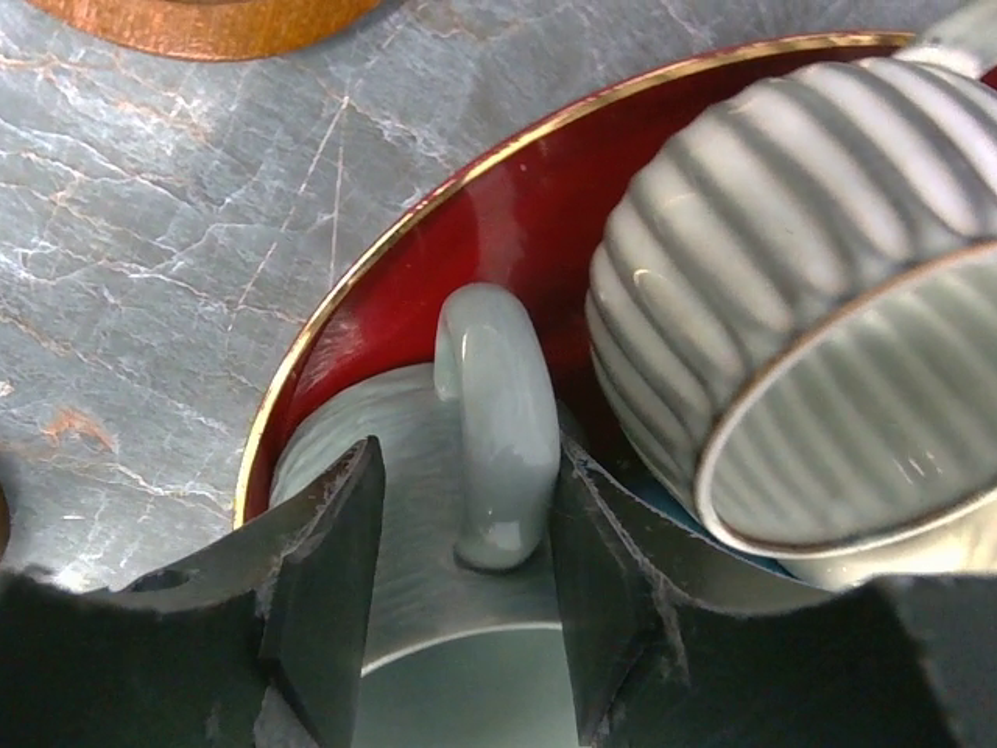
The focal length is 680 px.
Q: Check whether the width of the pale cup handle located at <489, 366> is under 0.04 metres. True or false?
A: True
Q: Roughly how long would you say the pale cup handle located at <489, 366> is?
A: The span of the pale cup handle located at <489, 366> along its longest direction is 0.060 metres.
Q: what's the real distance the cream mug located at <860, 289> to the pale cup handle located at <489, 366>
A: From the cream mug located at <860, 289> to the pale cup handle located at <489, 366> it is 0.065 metres.
Q: For my depth test, please say which of the cream mug located at <860, 289> and the pale cup handle located at <489, 366> is the farther object.
A: Comparing the pale cup handle located at <489, 366> and the cream mug located at <860, 289>, the more distant object is the pale cup handle.
